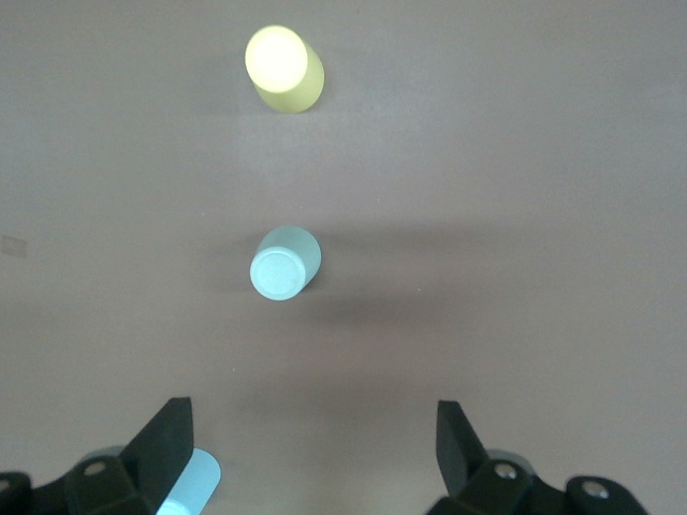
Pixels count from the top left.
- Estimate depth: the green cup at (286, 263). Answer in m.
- About 0.409 m
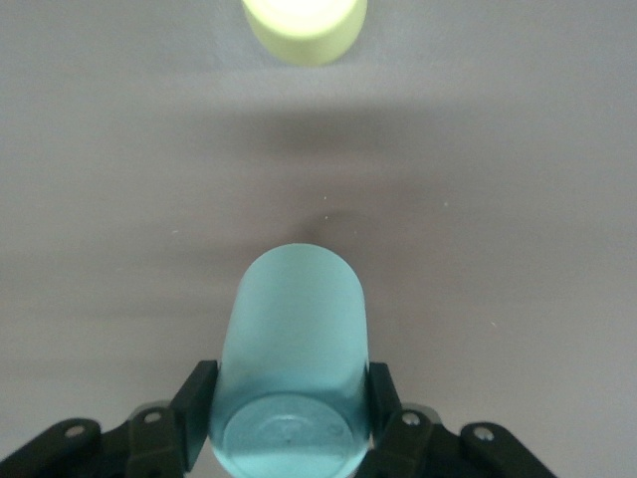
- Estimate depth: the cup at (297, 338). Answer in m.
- About 0.136 m
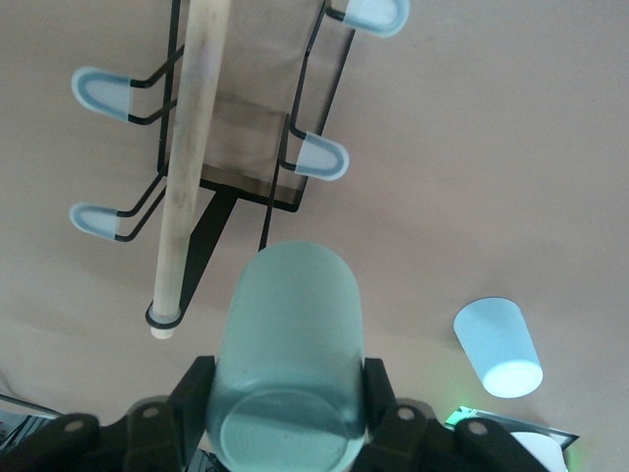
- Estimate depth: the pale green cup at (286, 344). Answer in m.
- About 0.129 m
